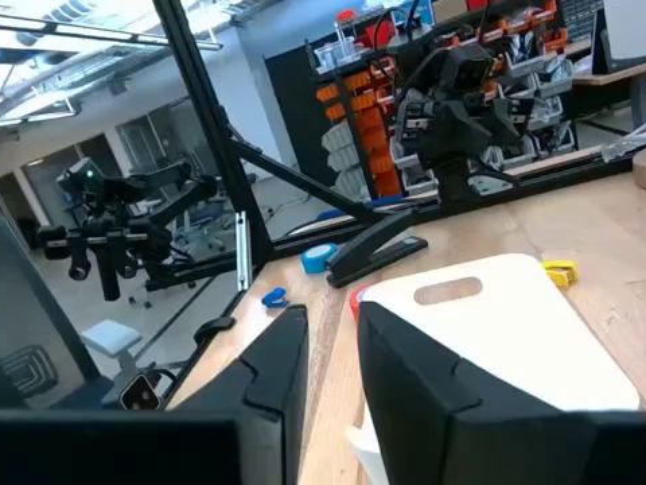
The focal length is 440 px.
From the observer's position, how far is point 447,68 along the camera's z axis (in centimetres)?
57.4

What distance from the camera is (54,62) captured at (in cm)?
414.7

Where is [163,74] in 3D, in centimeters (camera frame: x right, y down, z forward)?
(-176.9, -185.1, 468.1)

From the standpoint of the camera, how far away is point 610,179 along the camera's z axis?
2.201 feet

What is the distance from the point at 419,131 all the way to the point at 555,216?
221 mm

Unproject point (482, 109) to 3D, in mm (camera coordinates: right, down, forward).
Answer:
(204, -171, 579)

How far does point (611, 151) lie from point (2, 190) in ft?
17.868

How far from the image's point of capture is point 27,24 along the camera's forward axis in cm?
322.6

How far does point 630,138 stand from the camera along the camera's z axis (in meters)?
0.663

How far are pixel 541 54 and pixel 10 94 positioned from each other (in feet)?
15.218

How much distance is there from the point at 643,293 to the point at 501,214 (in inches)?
11.55

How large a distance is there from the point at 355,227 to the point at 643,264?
43.0 cm

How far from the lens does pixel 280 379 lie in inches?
2.60

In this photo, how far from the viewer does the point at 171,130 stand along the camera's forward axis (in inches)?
189.84

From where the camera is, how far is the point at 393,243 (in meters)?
0.706

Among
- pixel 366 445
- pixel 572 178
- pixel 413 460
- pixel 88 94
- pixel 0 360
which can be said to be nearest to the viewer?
pixel 413 460

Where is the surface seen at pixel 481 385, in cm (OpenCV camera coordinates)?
(2.3, 2.1, 6.6)

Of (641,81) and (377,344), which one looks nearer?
(377,344)

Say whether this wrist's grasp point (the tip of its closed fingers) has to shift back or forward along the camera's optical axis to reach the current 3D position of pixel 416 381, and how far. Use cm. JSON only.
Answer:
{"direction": "back", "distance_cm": 4.0}

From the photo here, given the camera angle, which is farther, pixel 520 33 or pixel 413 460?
pixel 520 33

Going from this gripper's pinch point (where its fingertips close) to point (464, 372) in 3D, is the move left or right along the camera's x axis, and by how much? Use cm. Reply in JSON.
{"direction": "right", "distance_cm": 2.1}

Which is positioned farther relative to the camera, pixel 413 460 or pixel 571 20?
pixel 571 20

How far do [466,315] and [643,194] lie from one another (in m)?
0.386

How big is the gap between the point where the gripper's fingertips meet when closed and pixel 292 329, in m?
0.025

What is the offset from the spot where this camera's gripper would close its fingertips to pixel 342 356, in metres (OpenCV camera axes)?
(0.017, 0.098, 0.343)

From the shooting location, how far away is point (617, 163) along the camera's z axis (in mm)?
666

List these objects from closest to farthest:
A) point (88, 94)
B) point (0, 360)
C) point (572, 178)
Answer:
point (572, 178)
point (0, 360)
point (88, 94)
